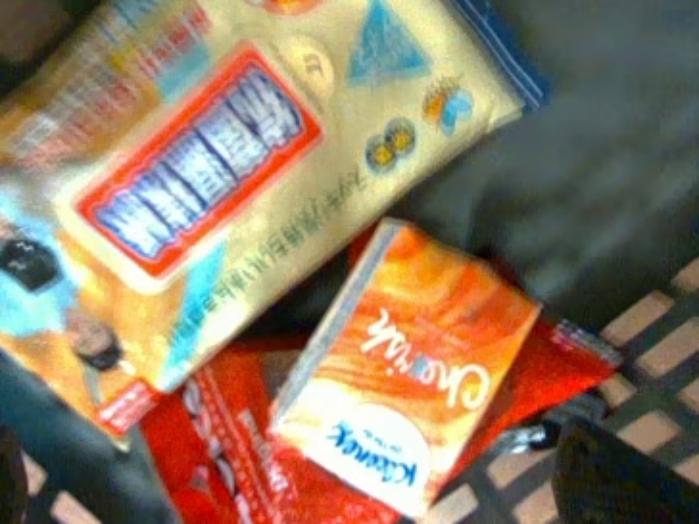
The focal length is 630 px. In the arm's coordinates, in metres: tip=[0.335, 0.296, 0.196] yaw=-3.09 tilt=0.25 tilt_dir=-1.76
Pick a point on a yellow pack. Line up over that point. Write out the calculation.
Yellow pack: at (294, 64)
Spot straight below the gripper: (269, 247)
Gap right in the image: about 0.008 m
Gap up in the image: about 0.065 m
Image right, in the arm's axes = (cos(yaw), sin(yaw)) = (cos(-3.09), sin(-3.09)) = (-0.999, -0.052)
Image up, in the arm's axes = (-sin(yaw), cos(yaw)) = (0.052, -0.999)
Move = gap right * image right + gap up * image up = 0.008 * (-0.999, -0.052) + 0.065 * (0.052, -0.999) = (-0.005, -0.065) m
Target = tip + move = (0.335, 0.296) + (-0.005, -0.065) = (0.330, 0.231) m
Length of the move = sqrt((-0.005)^2 + (-0.065)^2) = 0.065 m
Lined up to begin with (within 0.02 m)? 0.065 >= 0.02, so no
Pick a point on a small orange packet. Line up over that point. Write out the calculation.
Small orange packet: at (388, 394)
Spot straight below the gripper: (269, 247)
Gap right in the image: about 0.034 m
Gap up in the image: about -0.030 m
Image right, in the arm's axes = (cos(yaw), sin(yaw)) = (cos(-3.09), sin(-3.09)) = (-0.999, -0.052)
Image up, in the arm's axes = (-sin(yaw), cos(yaw)) = (0.052, -0.999)
Move = gap right * image right + gap up * image up = 0.034 * (-0.999, -0.052) + (-0.030) * (0.052, -0.999) = (-0.036, 0.028) m
Target = tip + move = (0.335, 0.296) + (-0.036, 0.028) = (0.299, 0.324) m
Length of the move = sqrt((-0.036)^2 + 0.028^2) = 0.046 m
Lined up to begin with (within 0.02 m)? 0.046 >= 0.02, so no
